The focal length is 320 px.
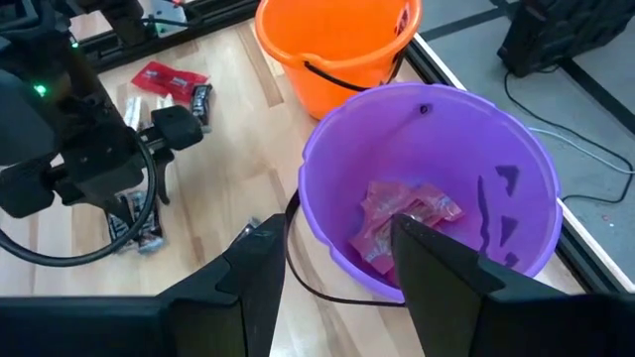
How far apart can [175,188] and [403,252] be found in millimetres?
372

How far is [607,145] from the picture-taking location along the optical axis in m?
1.27

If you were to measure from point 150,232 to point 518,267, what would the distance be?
1.196 ft

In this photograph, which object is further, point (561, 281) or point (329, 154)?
point (561, 281)

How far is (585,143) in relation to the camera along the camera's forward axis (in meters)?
1.28

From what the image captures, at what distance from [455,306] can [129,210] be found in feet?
1.32

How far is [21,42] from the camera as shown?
21.7cm

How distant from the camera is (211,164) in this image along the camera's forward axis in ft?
1.37

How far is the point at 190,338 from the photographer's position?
0.121 feet

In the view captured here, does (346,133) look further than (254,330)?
Yes

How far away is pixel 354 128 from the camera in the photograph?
0.947ft

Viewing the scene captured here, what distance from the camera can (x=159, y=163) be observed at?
34.5 cm

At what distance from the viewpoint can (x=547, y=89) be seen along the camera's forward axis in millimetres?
1424

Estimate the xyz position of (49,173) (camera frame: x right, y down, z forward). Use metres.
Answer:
(-0.253, -0.003, 0.303)

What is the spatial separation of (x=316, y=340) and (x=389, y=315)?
74mm

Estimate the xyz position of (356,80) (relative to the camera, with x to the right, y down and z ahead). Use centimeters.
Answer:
(3.9, -9.2, 31.1)

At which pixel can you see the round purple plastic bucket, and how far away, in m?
(516, 178), 0.255 m

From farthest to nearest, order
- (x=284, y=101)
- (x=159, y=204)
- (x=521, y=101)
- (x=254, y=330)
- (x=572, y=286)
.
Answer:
(x=521, y=101) → (x=284, y=101) → (x=159, y=204) → (x=572, y=286) → (x=254, y=330)
